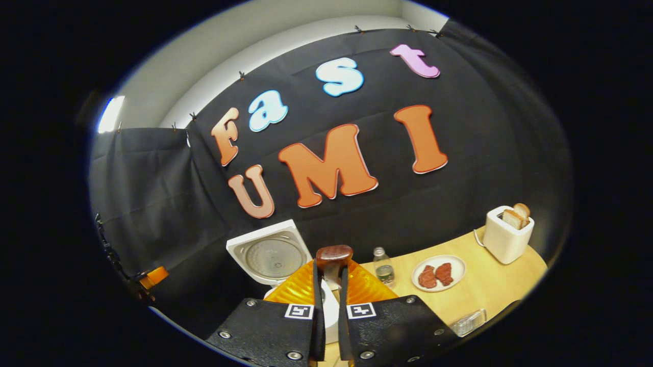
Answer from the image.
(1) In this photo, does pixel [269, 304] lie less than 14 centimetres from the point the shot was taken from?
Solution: Yes.
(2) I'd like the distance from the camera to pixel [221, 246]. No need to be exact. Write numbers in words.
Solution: Eighty-four centimetres.
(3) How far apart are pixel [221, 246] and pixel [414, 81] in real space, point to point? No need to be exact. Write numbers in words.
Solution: One hundred forty-eight centimetres.
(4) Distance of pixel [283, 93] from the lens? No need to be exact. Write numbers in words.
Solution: Sixty-five centimetres.
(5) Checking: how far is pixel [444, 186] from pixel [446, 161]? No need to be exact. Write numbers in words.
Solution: Twelve centimetres.
